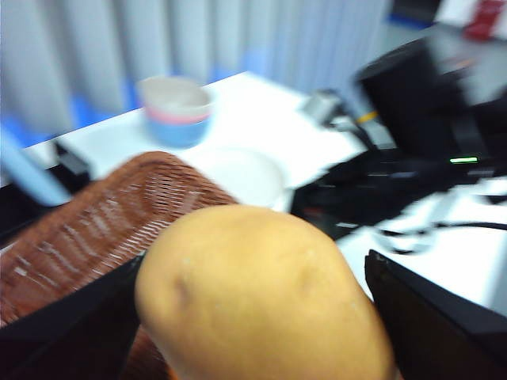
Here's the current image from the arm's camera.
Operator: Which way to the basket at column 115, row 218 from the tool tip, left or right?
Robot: left
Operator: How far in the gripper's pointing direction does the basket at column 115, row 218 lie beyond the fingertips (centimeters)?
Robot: 25.3 cm
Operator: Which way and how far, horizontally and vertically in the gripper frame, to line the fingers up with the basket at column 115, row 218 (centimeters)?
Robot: left 16.2 cm, down 9.9 cm
